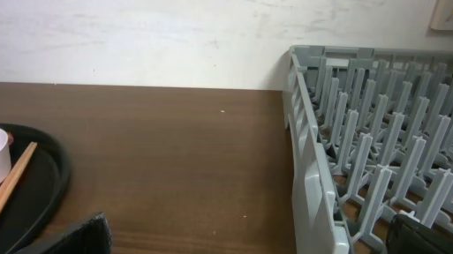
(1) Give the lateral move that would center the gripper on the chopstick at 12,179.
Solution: left by 27.6 centimeters
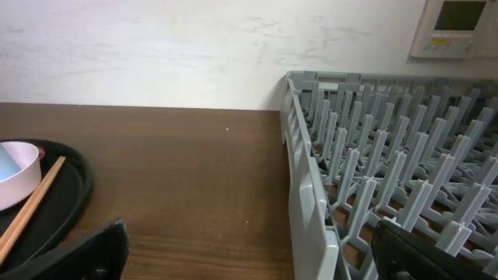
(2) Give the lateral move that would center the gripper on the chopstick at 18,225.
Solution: left by 26.1 centimeters
